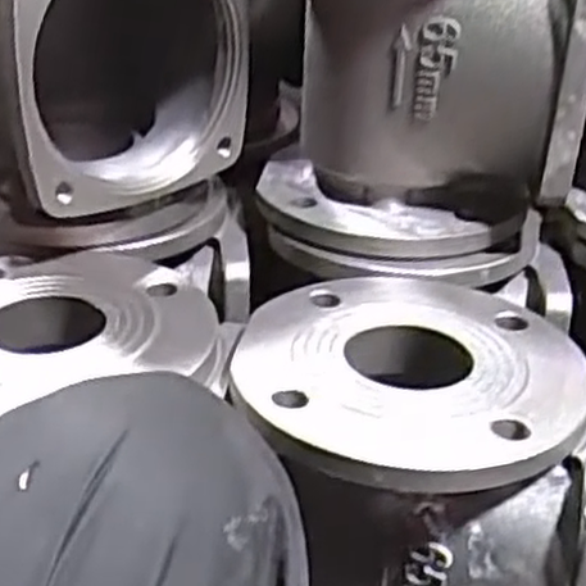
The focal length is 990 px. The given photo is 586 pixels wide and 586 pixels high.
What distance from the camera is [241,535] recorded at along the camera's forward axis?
12.40 inches

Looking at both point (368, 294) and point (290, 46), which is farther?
point (290, 46)

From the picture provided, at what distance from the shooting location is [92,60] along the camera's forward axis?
24.81 inches

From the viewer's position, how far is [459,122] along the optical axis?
57.2 cm

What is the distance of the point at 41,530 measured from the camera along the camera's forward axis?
0.968ft

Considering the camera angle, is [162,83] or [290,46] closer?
[162,83]

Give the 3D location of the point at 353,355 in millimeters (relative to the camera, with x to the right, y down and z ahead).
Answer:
(30, 32, 502)

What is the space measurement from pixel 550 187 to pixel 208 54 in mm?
218

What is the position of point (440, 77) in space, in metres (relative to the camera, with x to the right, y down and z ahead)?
(0.081, -0.118, 0.558)

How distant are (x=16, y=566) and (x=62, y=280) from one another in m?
0.285

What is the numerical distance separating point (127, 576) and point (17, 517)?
0.128 ft

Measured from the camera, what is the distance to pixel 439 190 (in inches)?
23.92

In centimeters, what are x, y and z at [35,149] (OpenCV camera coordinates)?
(-13.5, -7.5, 52.1)

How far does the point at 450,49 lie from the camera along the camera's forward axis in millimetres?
547

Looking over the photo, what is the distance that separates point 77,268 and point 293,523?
0.946ft

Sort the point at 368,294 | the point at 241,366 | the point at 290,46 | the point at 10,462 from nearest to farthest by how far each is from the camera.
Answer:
the point at 10,462 < the point at 241,366 < the point at 368,294 < the point at 290,46

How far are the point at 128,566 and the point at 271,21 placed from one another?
0.565m

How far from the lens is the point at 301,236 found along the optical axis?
0.597 meters

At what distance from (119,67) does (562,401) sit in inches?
13.67

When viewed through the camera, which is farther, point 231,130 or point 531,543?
point 231,130

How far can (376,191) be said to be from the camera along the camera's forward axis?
1.994 ft

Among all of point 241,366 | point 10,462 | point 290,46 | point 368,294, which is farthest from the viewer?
point 290,46

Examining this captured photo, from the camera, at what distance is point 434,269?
0.581 meters
